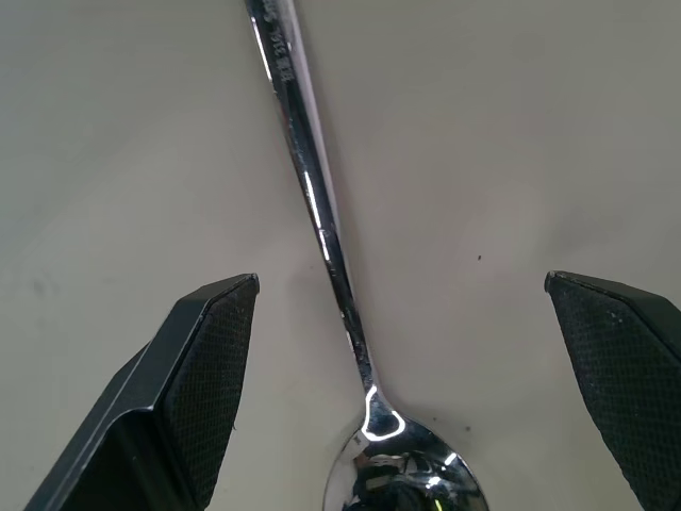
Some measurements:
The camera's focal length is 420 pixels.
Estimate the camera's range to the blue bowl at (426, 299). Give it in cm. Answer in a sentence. The camera can't see the blue bowl from here.
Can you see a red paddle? no
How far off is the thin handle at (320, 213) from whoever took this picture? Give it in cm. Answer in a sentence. It's about 11.0 cm away.
